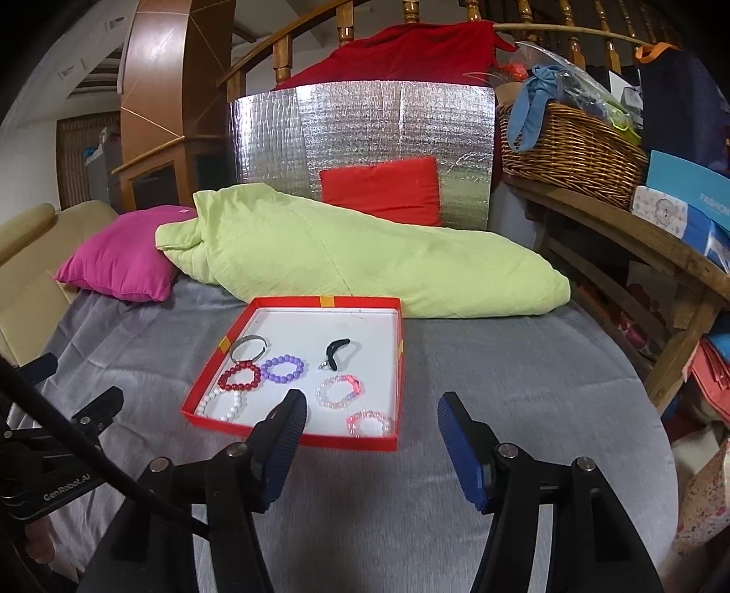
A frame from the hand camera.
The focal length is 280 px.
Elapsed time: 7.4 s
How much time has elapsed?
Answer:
7.4 s
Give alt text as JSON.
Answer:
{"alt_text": "Bracelets in a red-edged white tray on a grey cloth, in front of black gripper jaws"}
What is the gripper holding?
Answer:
Nothing
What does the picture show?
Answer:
Black gripper jaws face a grey-covered surface where a red-edged tray holds beaded bracelets and other small items, with cushions, a pale green bundle and a wicker basket around it.
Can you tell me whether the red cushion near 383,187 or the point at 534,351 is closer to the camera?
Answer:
point at 534,351
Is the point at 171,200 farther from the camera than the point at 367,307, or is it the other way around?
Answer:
point at 171,200
